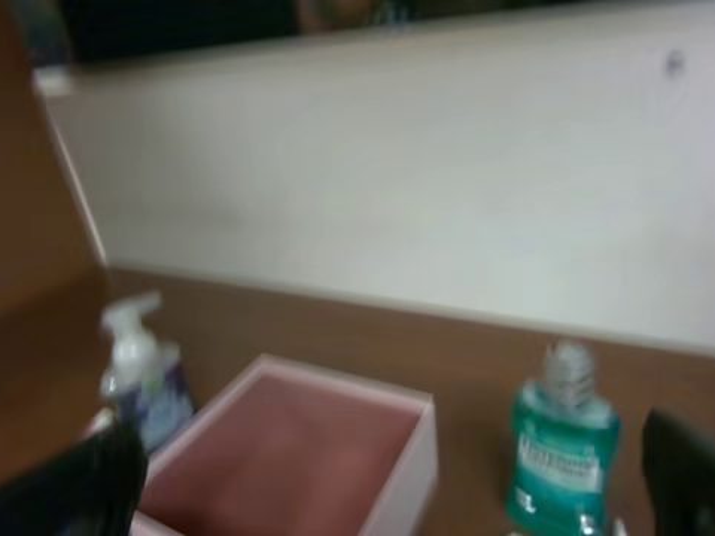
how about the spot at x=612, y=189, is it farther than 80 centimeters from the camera no
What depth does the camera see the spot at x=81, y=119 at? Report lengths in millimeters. Its depth is about 939 millimeters.
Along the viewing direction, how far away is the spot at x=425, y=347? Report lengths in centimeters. The spot at x=425, y=347 sits about 64.8 centimeters away.
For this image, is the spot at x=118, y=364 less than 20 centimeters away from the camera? no
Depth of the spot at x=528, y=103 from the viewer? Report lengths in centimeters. The spot at x=528, y=103 sits about 56.3 centimeters away.
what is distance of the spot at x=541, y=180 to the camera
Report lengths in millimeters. 592 millimeters from the camera.
